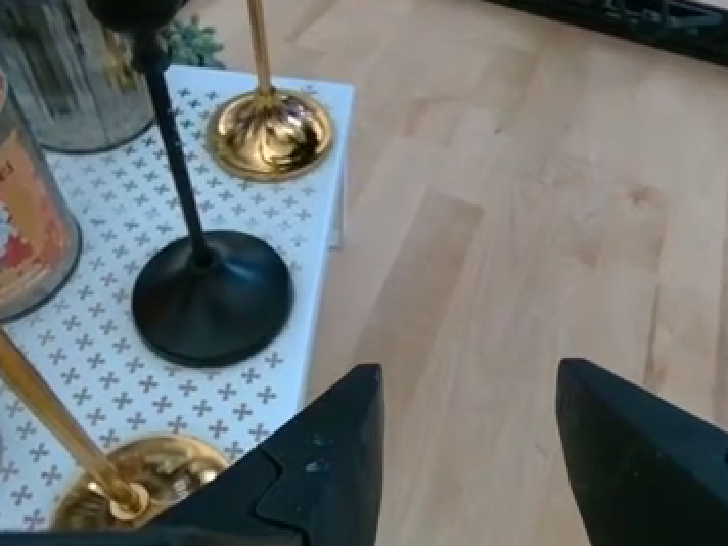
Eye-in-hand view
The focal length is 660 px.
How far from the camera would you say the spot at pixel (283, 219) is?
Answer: 12.9 in
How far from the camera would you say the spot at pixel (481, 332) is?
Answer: 17.9 in
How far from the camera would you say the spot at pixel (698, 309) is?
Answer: 18.6 in
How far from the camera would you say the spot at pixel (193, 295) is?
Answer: 10.7 in
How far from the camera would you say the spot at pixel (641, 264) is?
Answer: 19.5 in
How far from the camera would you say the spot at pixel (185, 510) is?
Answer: 2.5 in
